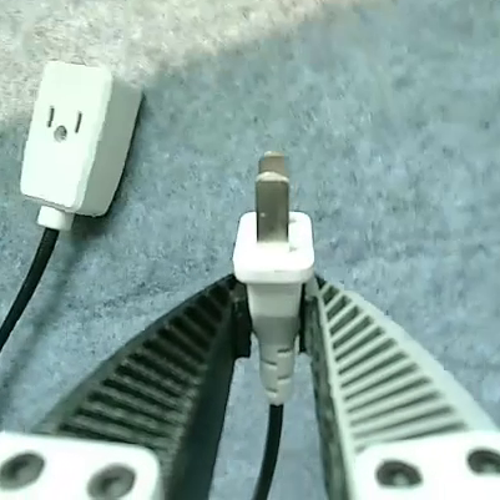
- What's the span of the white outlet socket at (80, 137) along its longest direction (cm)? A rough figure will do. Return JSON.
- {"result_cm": 6}
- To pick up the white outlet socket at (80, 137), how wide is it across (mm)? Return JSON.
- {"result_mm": 34}
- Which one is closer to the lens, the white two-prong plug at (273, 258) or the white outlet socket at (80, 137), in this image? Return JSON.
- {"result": "white two-prong plug"}
